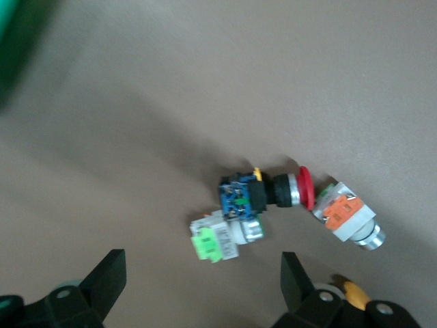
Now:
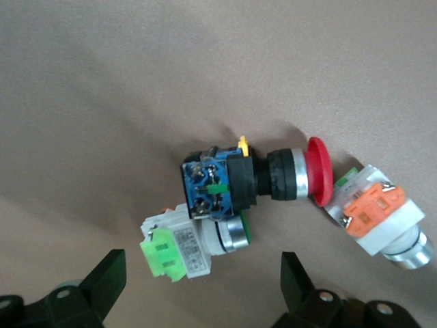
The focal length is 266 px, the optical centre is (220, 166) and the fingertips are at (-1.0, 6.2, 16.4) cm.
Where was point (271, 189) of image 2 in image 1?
[275, 200]
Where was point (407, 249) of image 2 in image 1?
[367, 236]
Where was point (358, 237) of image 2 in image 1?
[333, 230]
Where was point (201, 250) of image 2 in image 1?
[231, 241]
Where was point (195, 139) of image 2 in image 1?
[224, 168]
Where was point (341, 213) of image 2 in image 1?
[322, 214]
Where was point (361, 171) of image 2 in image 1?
[335, 186]
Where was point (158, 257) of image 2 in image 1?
[203, 246]
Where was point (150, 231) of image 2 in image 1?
[197, 230]
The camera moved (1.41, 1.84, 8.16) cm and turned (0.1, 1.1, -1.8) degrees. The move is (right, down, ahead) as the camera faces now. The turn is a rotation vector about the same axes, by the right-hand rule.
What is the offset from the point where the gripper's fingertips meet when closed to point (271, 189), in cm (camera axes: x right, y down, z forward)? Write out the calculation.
Same point in image 1: (275, 200)
Lens distortion: small
Without the rotation = (275, 200) rotated by (-0.1, -1.1, 1.8) degrees = (269, 202)
Shift in y = 202 - 189 = 13 px
Pixels from centre = 202 - 166 = 36 px
Depth = (focal length * move down - pixels from centre * move ahead) / shift = (266 * 1.84 - 36 * 8.16) / 13 = (489.44 - 293.76) / 13 = 195.68 / 13 = 15.1 cm
Right of the camera = (x - centre x) * depth / focal length = (271 - 220) * 15.1 / 266 = 2.9 cm
Down from the camera = (y - centre y) * depth / focal length = (189 - 166) * 15.1 / 266 = 1.3 cm
From the fingertips = (right, down, depth) - fingertips = (2.9, 1.3, 15.1) - (-1.0, 6.2, 16.4) = (3.9, -4.9, -1.3) cm
If I closed now, would that point be between the fingertips? no
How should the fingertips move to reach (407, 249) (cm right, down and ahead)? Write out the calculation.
Same point in image 1: (367, 236)
Lens distortion: small
Without the rotation = (367, 236) rotated by (-0.1, -1.1, 1.8) degrees = (358, 240)
Shift in x = 358 - 407 = -49 px
Pixels from centre = 358 - 220 = 138 px
Depth = (focal length * move right - pixels from centre * move ahead) / shift = (266 * 1.41 - 138 * 8.16) / (-49) = (375.06 - 1126.08) / (-49) = -751.02 / (-49) = 15.3 cm
Right of the camera: about 10.9 cm
Down from the camera: about 4.8 cm
From the fingertips = (right, down, depth) - fingertips = (10.9, 4.8, 15.3) - (-1.0, 6.2, 16.4) = (11.9, -1.4, -1.1) cm
If I closed now, would that point be between the fingertips? no
